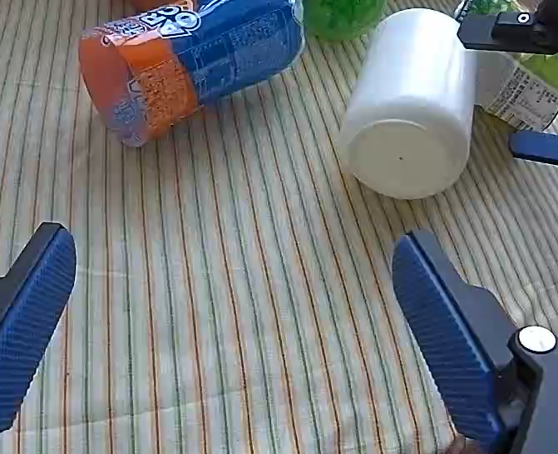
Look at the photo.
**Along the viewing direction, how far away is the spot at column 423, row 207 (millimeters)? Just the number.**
294

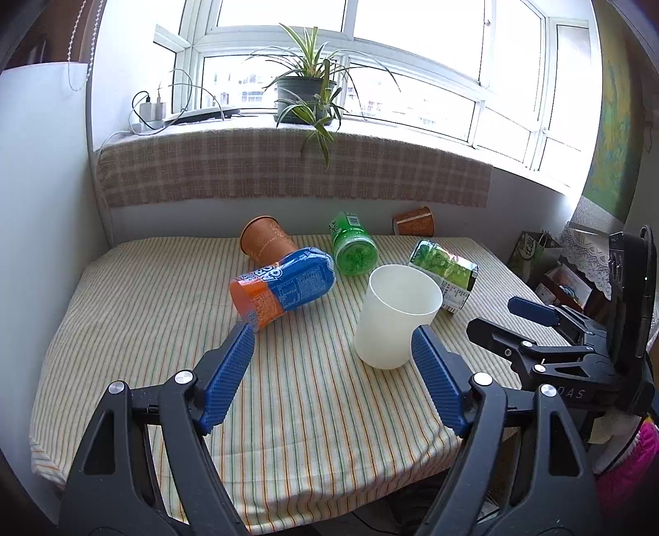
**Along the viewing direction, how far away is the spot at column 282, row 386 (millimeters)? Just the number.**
228

